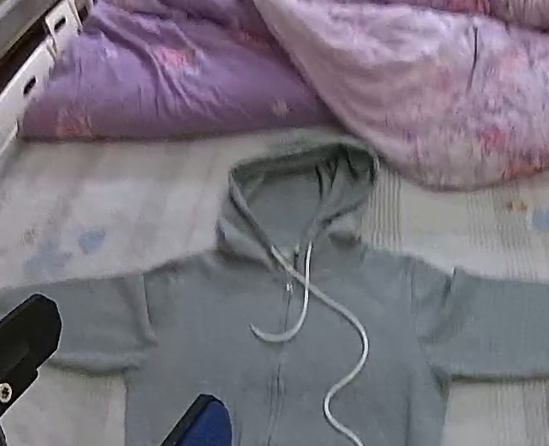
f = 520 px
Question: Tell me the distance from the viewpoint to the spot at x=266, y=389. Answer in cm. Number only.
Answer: 72.4

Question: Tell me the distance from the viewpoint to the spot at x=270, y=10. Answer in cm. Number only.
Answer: 113.4

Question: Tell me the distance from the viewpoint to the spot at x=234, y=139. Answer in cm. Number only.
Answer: 110.6

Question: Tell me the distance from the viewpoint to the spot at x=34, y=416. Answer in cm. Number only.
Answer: 75.1

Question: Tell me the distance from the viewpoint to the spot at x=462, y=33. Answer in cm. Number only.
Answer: 98.1

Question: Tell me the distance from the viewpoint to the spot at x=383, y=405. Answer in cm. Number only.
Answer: 67.5

